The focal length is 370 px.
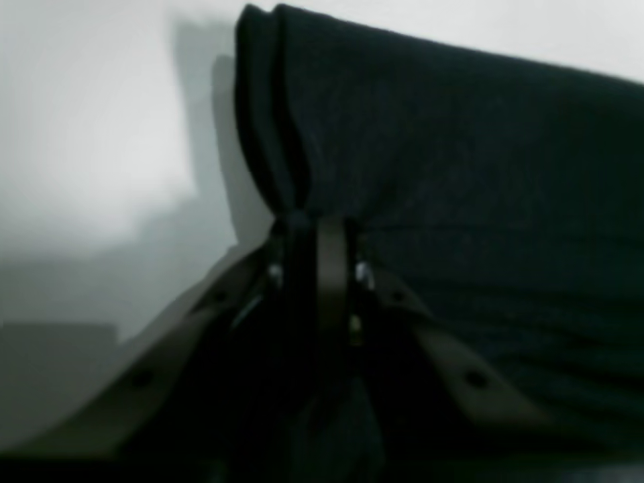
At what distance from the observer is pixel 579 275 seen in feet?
0.466

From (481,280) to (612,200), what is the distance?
0.069m

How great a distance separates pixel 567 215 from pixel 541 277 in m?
0.028

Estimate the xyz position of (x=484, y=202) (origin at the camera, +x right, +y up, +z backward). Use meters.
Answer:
(0.060, 0.014, -0.137)

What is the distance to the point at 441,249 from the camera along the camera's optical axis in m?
0.130

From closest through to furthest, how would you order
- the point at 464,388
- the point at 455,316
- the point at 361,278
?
1. the point at 464,388
2. the point at 361,278
3. the point at 455,316

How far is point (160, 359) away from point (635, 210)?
0.597 feet

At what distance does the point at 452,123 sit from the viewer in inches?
5.37

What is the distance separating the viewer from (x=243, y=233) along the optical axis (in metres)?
0.123

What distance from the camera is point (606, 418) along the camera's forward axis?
0.140 m

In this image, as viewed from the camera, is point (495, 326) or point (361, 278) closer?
point (361, 278)

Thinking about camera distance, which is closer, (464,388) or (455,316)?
(464,388)

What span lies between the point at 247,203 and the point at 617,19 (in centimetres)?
18.7

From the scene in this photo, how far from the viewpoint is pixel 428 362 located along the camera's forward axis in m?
0.065

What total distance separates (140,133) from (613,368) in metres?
0.192

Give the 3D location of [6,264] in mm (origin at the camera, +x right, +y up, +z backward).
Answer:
(-100, -7, -111)

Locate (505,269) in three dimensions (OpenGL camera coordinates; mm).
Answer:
(67, -10, -136)

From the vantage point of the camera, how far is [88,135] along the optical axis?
0.379 ft

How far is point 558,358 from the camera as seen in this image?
0.139 m

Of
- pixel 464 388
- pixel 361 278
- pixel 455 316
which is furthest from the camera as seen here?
pixel 455 316

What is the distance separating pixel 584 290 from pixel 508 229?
1.53 inches

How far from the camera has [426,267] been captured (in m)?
0.128
